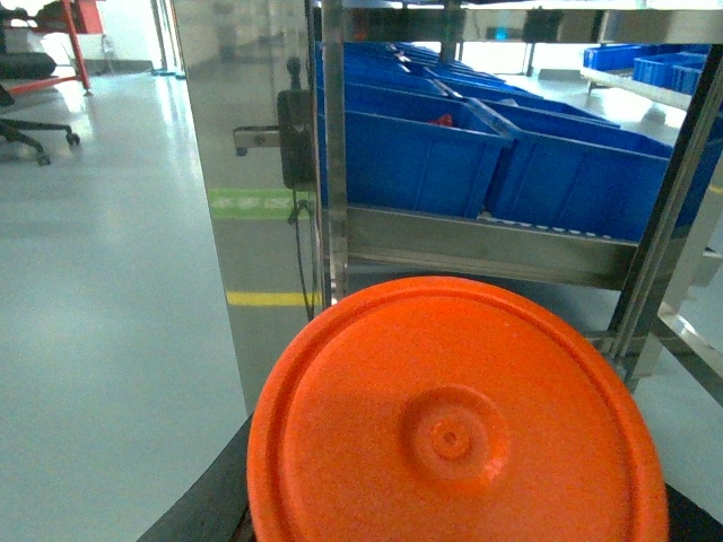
Input: Please report the distance between the lens and the orange disc at <453, 417>.
(1) 0.7 cm
(2) 6.8 cm
(3) 3.2 cm
(4) 1.5 cm
Output: 2
Input: Please report the distance between the lens and the spot at pixel <529, 178>.
(1) 85.2 cm
(2) 153.5 cm
Output: 1
Input: Please report the distance between the lens and the spot at pixel <451, 368>.
(1) 6.7 cm
(2) 14.8 cm
(3) 1.4 cm
(4) 3.1 cm
Output: 1
Input: Please report the distance between the lens and the spot at pixel <379, 363>.
(1) 6.7 cm
(2) 9.8 cm
Output: 1
